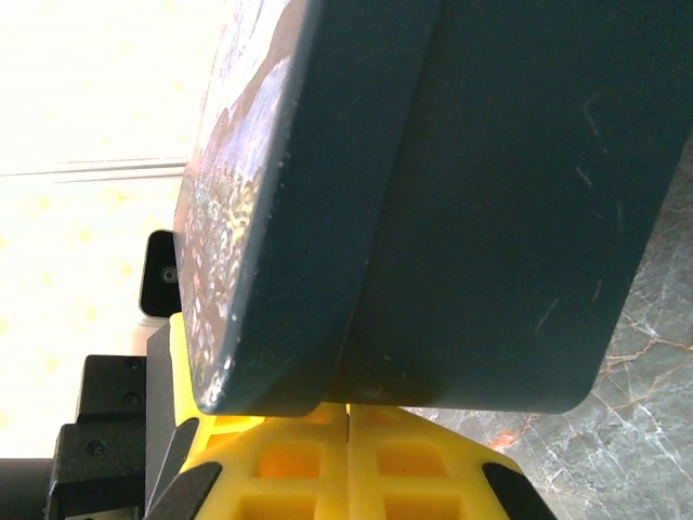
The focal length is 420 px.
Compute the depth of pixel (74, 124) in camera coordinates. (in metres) 0.673 metres.
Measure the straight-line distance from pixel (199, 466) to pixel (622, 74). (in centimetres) 8.9 centimetres.
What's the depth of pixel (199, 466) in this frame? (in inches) 2.5 inches.
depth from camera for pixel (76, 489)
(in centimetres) 13.7 centimetres.
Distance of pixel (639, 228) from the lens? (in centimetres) 7.5 centimetres.
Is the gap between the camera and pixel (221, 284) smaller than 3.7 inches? Yes.
